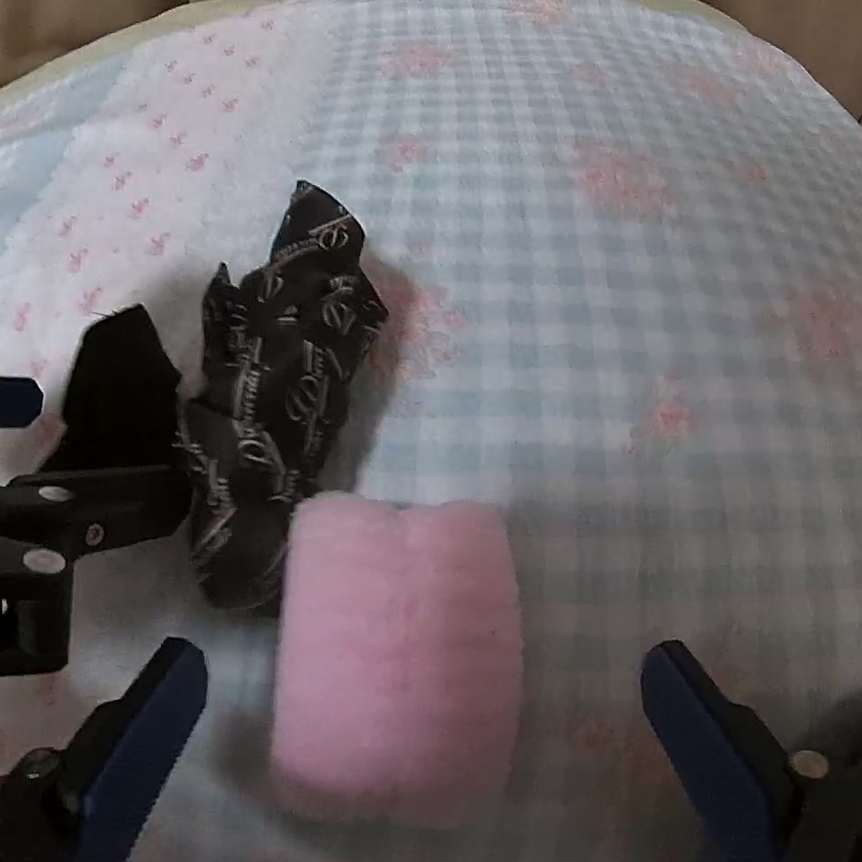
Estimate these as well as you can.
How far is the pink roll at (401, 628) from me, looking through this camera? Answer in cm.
It's about 10.5 cm away.
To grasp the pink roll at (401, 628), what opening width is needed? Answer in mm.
That'd be about 49 mm.
